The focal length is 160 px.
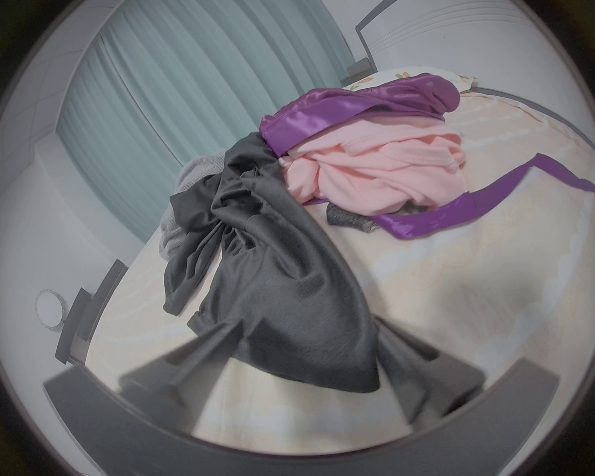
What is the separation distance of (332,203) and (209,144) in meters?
1.499

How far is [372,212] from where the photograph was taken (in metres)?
0.110

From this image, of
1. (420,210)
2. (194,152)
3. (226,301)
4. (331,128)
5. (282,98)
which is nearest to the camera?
(420,210)

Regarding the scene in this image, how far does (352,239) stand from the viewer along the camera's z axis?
118mm

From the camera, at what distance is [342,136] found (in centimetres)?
11.9

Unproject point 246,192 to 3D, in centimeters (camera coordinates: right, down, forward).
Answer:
(-5.4, -5.0, 16.5)

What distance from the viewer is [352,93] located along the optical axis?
11.6cm

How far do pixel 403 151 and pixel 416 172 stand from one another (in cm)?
2.1

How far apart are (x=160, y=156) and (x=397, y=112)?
1875mm

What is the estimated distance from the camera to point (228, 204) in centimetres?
17.2

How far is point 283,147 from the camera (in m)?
0.160

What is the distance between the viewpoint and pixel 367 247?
0.107 m

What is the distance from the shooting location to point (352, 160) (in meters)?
0.118

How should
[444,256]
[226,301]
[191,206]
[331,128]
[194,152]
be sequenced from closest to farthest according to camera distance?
[444,256], [331,128], [226,301], [191,206], [194,152]

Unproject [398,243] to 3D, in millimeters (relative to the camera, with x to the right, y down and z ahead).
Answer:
(68, 4, 96)

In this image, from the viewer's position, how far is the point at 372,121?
4.41 inches

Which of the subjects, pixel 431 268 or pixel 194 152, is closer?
pixel 431 268

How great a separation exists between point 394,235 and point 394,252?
1.3 cm

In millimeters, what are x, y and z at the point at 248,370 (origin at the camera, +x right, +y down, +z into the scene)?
(-33, 92, 89)

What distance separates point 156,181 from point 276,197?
1.971 m

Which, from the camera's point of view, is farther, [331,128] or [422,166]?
[331,128]

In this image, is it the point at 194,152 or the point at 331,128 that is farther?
the point at 194,152

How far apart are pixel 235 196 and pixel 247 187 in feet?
0.081
